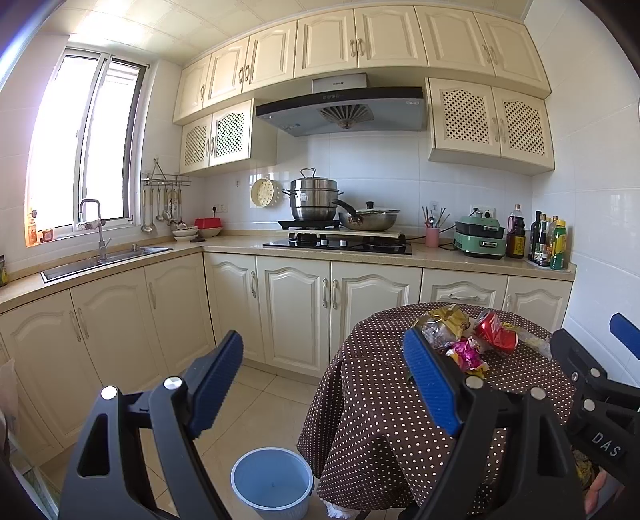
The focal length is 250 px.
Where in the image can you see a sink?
(104, 258)

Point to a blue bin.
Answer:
(272, 482)

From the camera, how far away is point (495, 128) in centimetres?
88.7

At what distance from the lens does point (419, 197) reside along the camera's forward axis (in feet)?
4.592

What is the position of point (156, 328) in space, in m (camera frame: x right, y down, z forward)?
(-0.870, 0.321, 1.055)

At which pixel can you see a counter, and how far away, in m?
(240, 244), 1.383 m

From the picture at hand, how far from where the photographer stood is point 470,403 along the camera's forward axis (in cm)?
6.7

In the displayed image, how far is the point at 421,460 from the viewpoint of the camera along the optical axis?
0.217m

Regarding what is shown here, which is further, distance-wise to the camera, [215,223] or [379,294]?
[215,223]

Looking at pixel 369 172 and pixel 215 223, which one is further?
pixel 215 223

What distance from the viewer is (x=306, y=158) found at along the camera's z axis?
161.1 centimetres

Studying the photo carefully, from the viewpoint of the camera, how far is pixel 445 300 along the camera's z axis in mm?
953

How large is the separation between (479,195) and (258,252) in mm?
1351

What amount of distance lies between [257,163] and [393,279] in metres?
1.232

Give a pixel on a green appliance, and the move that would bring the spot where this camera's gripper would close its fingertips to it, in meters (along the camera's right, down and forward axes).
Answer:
(480, 238), offset (0.720, -0.166, 0.817)

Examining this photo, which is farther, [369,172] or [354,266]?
[369,172]

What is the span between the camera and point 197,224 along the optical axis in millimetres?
1809

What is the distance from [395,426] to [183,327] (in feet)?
4.388

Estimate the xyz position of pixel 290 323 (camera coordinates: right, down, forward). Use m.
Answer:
(-0.163, 0.291, 1.256)

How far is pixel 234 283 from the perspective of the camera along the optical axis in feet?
4.380

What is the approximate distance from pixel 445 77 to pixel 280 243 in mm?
1329
